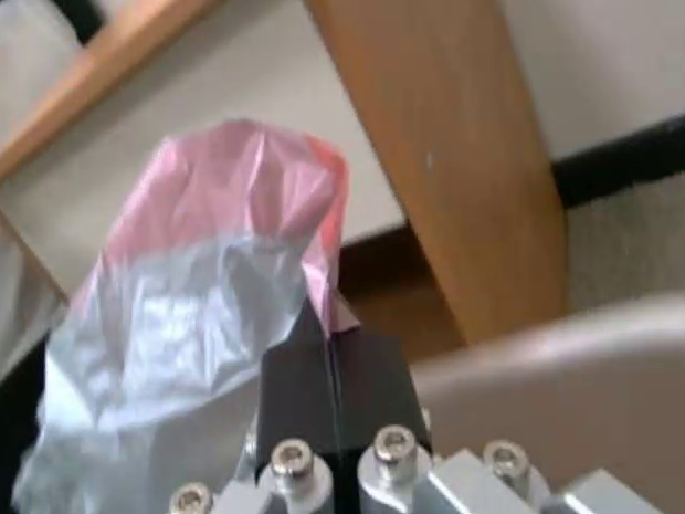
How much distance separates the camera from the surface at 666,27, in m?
0.550
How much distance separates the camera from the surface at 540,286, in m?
0.537
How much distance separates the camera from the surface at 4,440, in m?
0.512
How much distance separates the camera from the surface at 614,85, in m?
0.594
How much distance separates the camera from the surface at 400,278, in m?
0.665
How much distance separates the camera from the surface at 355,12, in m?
0.304
